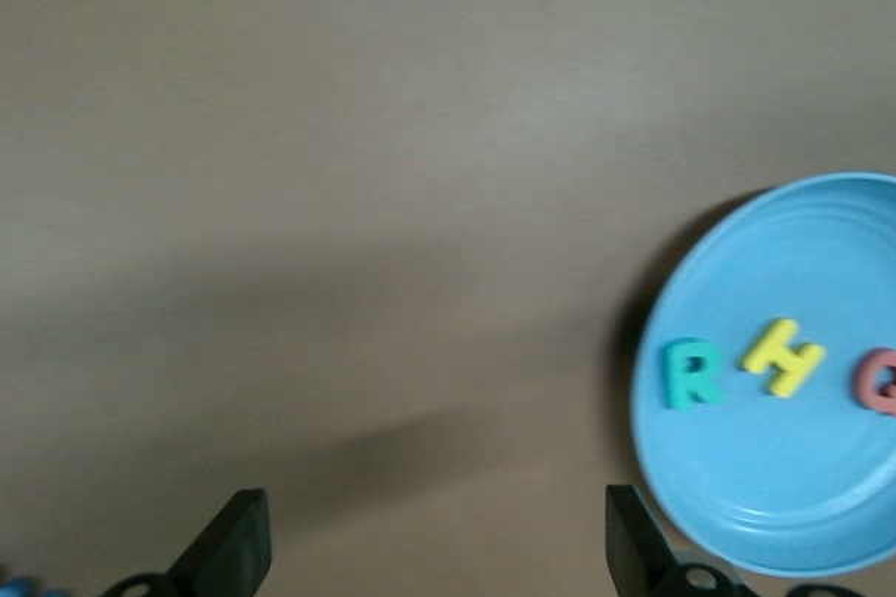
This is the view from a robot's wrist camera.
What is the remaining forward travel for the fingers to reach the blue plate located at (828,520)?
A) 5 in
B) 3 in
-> A)
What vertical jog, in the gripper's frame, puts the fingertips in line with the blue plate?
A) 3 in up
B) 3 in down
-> B)
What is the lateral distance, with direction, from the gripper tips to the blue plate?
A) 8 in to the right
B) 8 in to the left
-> A)
